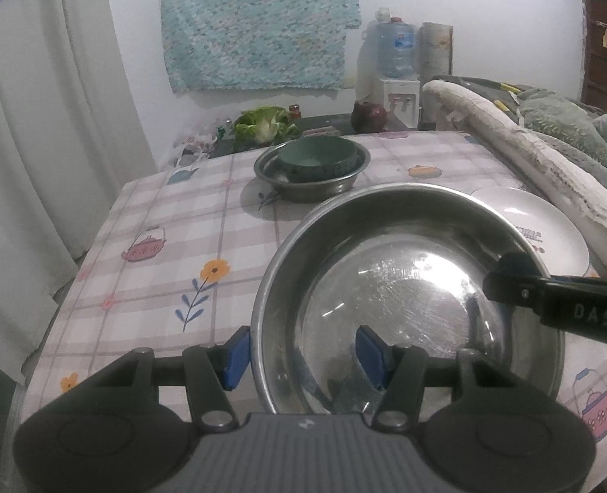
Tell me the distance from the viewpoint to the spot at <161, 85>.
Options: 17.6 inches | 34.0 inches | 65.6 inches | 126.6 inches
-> 65.6 inches
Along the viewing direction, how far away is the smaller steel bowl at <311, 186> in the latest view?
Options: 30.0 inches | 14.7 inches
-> 14.7 inches
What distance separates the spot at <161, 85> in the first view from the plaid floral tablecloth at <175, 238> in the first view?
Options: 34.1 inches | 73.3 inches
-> 73.3 inches
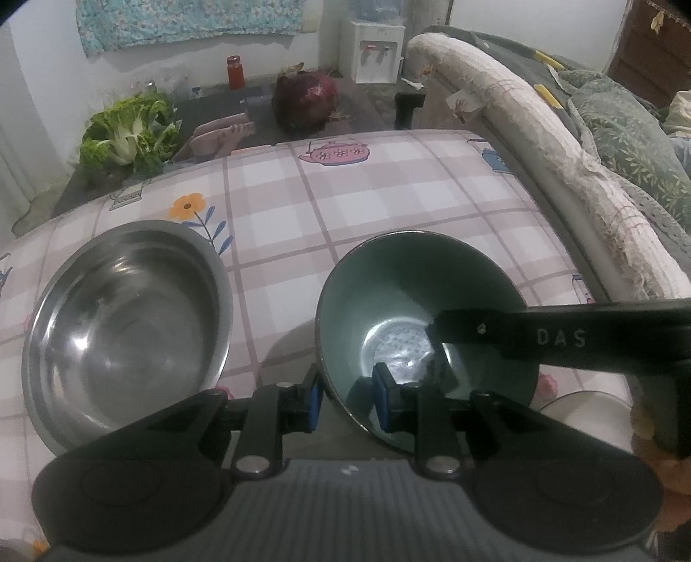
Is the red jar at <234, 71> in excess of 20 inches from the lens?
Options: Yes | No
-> Yes
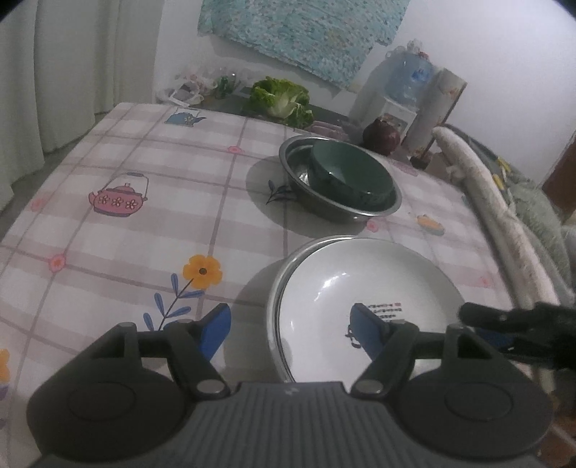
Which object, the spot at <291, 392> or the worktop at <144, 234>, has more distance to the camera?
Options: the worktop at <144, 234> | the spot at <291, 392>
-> the worktop at <144, 234>
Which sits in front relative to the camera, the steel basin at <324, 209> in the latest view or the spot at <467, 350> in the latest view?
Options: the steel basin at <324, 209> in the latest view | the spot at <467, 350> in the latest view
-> the spot at <467, 350> in the latest view
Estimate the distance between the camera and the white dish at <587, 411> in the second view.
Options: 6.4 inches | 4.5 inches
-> 6.4 inches
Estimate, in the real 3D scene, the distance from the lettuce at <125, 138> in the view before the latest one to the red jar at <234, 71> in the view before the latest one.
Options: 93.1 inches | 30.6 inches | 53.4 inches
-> 53.4 inches
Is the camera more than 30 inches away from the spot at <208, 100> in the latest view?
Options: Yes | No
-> Yes
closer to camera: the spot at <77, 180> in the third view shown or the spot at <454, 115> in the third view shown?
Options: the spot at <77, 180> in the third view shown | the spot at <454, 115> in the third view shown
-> the spot at <77, 180> in the third view shown
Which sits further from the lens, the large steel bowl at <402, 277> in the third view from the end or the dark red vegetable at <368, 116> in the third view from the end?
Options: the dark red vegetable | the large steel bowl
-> the dark red vegetable
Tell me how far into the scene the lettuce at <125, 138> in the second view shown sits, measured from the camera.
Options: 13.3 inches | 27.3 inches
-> 13.3 inches
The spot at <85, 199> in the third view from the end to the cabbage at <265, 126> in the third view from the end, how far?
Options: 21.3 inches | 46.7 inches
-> 46.7 inches
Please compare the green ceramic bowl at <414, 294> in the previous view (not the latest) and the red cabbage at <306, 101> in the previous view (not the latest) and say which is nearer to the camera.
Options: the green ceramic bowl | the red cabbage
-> the green ceramic bowl
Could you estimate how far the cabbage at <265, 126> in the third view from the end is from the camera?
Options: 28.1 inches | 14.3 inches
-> 28.1 inches
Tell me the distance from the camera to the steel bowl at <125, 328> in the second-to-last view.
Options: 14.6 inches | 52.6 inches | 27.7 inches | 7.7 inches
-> 7.7 inches
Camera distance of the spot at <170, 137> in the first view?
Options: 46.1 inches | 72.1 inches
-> 72.1 inches
